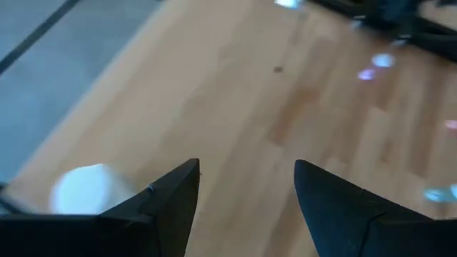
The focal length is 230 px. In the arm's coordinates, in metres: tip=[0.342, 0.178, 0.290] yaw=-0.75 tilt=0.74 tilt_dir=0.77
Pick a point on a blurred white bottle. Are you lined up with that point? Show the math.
Blurred white bottle: pixel (86, 188)
Spot straight below the gripper: (229, 209)
Gap right in the picture ≈ -0.114 m
Gap up in the picture ≈ 0.000 m
Picture right, in the arm's axes = (cos(yaw), sin(yaw)) = (cos(-0.75), sin(-0.75)) = (0.732, -0.682)
Picture up, in the arm's axes = (-sin(yaw), cos(yaw)) = (0.682, 0.732)
Move = gap right × picture right + gap up × picture up = -0.114 × (0.732, -0.682) + 0.000 × (0.682, 0.732) = (-0.083, 0.078) m
New position = tip + move = (0.342, 0.178) + (-0.083, 0.078) = (0.259, 0.256) m
Length of the move = √((-0.083)² + 0.078²) = 0.114 m
Lined up (within 0.02 m)? 0.114 ≥ 0.02, so no
